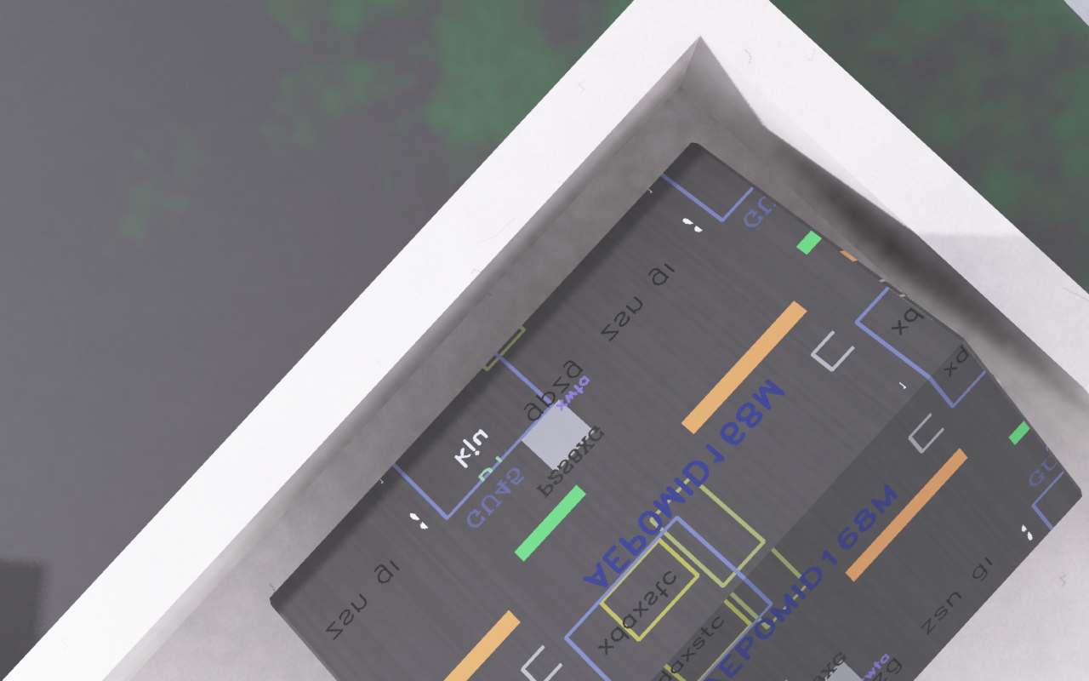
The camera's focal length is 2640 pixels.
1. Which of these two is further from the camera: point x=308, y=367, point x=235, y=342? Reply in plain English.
Checking point x=308, y=367 against point x=235, y=342, the farther from the camera turns out to be point x=235, y=342.
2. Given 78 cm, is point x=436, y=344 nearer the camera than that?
Yes
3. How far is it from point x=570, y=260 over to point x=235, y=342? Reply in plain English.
Measured in 3D, the distance from point x=570, y=260 to point x=235, y=342 is 7.4 cm.
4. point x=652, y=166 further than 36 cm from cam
Yes
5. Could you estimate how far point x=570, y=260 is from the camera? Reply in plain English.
The distance from the camera to point x=570, y=260 comes out to 56.6 cm.
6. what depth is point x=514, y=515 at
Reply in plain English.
The camera is separated from point x=514, y=515 by 49.6 cm.
